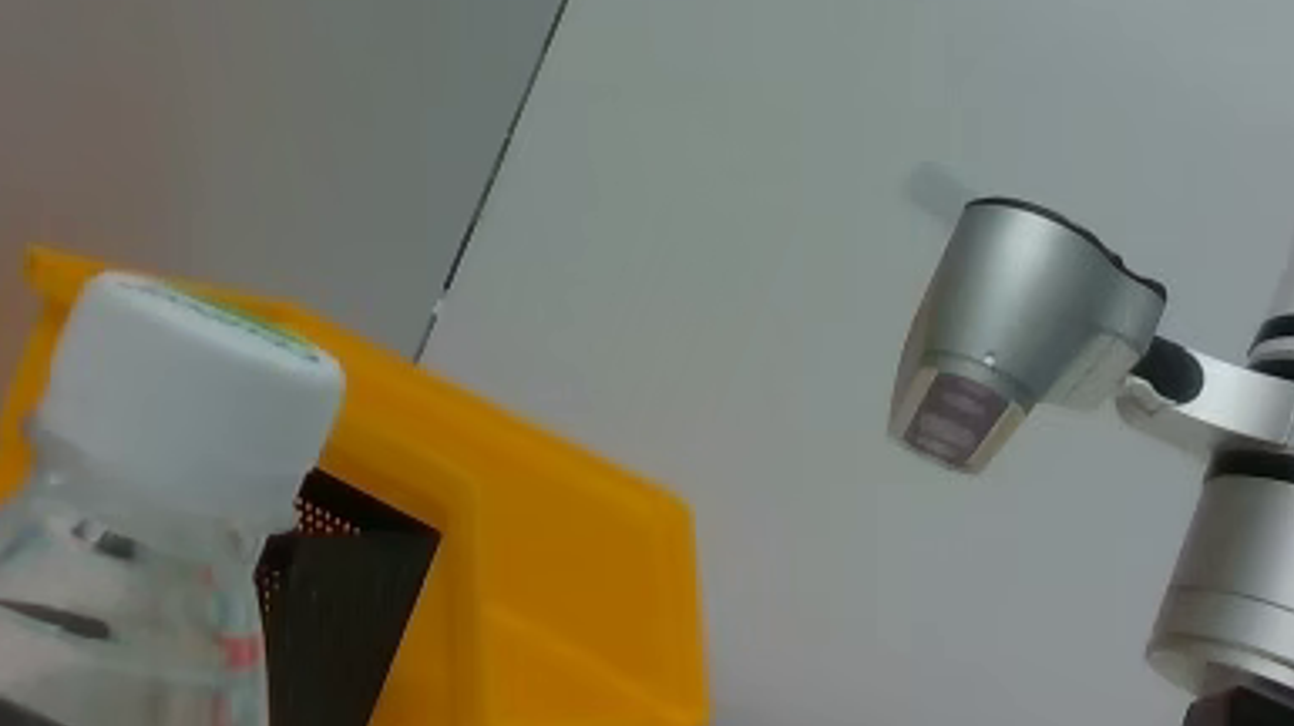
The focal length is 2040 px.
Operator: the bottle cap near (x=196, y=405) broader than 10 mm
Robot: yes
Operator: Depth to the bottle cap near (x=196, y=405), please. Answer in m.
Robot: 0.216 m
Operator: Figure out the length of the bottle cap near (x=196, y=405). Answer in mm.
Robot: 30 mm
